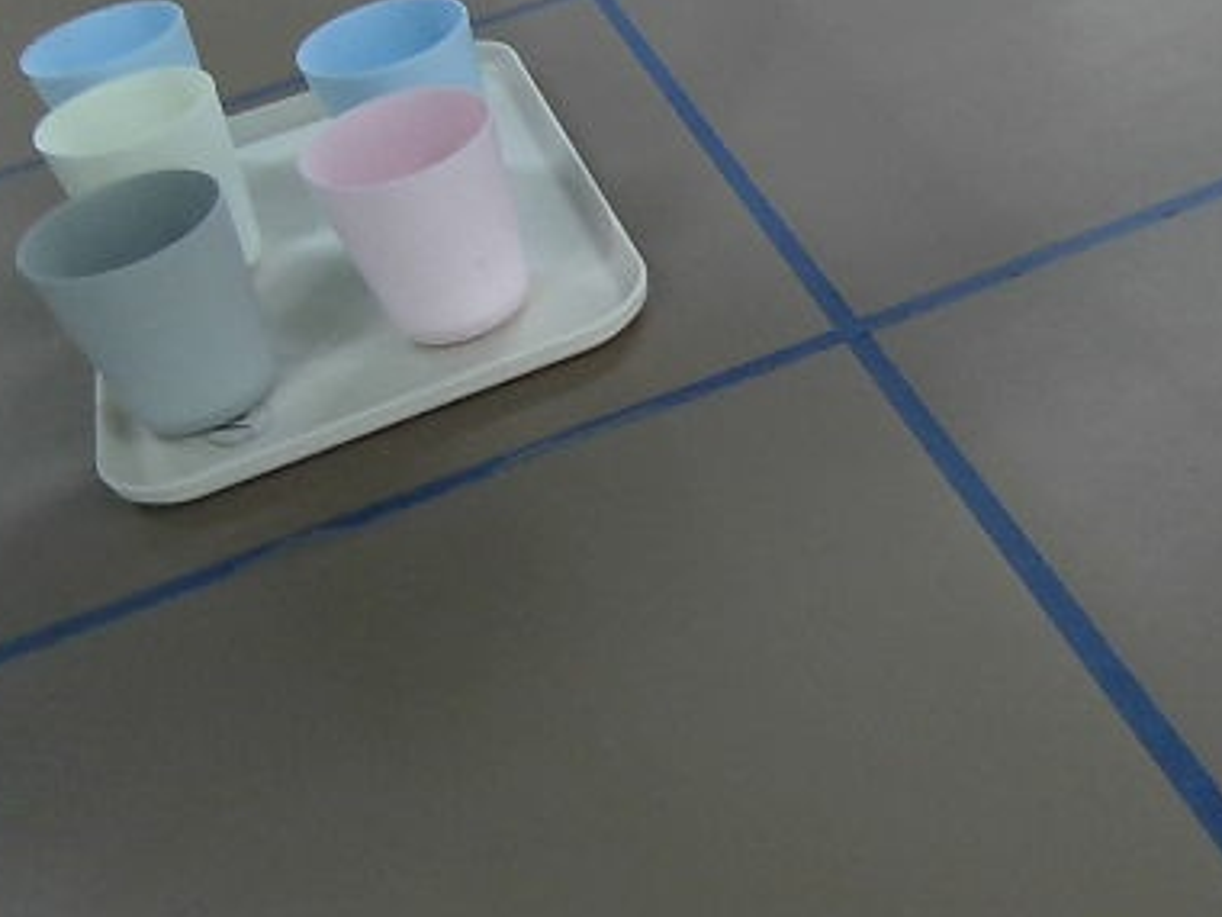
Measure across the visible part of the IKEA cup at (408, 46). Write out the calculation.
True size: about 8.0 cm
Edge pixels: (297, 65), (471, 36)
Size in pixels = sqrt((471 - 297)^2 + (65 - 36)^2) = 176 px
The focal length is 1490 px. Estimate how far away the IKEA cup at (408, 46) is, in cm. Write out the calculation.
Depth = focal length * true size / size in pixels = 1490 * 8.0 / 176 = 67.7 cm
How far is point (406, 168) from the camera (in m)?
0.60
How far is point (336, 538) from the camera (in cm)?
52.3
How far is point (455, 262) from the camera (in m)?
0.58
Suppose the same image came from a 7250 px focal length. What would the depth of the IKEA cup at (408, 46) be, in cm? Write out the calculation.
Depth = focal length * true size / size in pixels = 7250 * 8.0 / 176 = 329.5 cm
